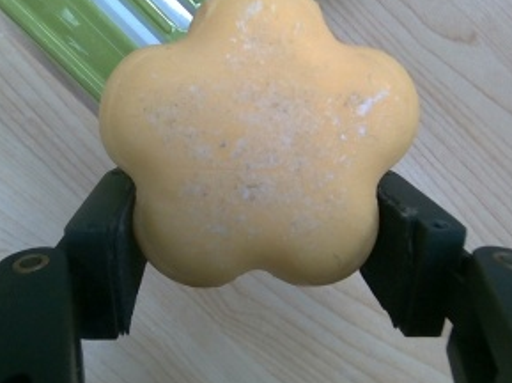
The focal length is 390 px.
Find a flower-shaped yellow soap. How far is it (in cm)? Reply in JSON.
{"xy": [259, 114], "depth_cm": 6.9}
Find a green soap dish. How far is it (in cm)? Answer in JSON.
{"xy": [93, 11], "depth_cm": 14.9}
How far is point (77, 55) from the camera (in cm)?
13.2
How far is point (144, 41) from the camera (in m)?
0.154
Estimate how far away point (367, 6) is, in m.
0.173
